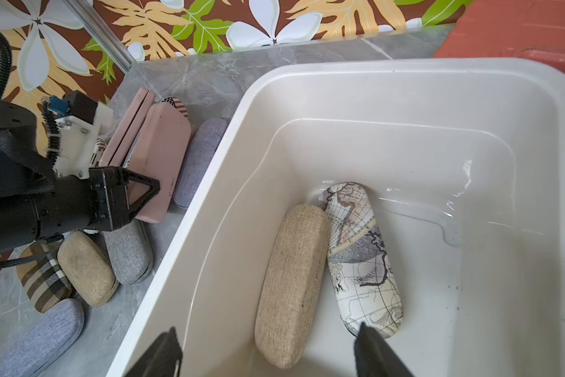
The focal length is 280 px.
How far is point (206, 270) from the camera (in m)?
0.236
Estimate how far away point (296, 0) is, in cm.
52.1
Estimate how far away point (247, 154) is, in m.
0.262
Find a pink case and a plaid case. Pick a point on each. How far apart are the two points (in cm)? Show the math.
Pink case: at (161, 143), depth ≈ 41.9 cm
Plaid case: at (44, 281), depth ≈ 46.2 cm
Offset across the image ≈ 29.1 cm
Depth offset = 46.2 − 41.9 = 4.3 cm
Distance = √(offset across the image² + depth offset²) = √(29.1² + 4.3²) = 29.4 cm
